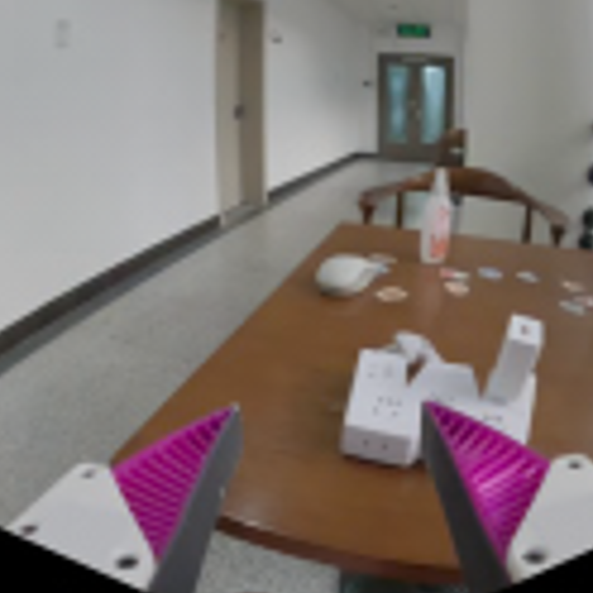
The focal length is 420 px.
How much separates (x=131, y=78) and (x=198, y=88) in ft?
2.439

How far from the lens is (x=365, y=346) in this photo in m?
0.443

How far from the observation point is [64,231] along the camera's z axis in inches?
73.85

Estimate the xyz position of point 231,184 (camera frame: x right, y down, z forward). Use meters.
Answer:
(-0.603, -1.021, 3.727)

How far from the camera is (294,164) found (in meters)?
4.652

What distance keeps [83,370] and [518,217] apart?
193.2 cm

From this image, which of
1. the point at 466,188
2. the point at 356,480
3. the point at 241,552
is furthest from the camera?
the point at 466,188

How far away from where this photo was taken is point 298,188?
4827 mm

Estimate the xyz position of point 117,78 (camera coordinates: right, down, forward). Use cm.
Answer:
(-104.3, -119.3, 198.0)

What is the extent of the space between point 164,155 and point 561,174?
2.306 m

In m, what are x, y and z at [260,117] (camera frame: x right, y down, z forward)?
(-0.353, -1.667, 3.665)

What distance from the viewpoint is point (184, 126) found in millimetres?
2671

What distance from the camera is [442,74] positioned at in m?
6.272

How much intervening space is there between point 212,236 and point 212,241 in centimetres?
13.3

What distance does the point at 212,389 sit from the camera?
0.376 m

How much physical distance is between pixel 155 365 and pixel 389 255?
3.878 ft

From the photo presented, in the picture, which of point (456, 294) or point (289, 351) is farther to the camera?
point (456, 294)

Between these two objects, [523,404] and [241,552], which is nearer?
[523,404]

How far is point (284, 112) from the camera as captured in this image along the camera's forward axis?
419.7cm

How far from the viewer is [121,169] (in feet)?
7.233

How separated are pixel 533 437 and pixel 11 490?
1291 mm

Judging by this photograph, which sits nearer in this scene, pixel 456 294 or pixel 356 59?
pixel 456 294

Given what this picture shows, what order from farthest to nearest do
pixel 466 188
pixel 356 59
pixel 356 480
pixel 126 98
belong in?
pixel 356 59, pixel 126 98, pixel 466 188, pixel 356 480
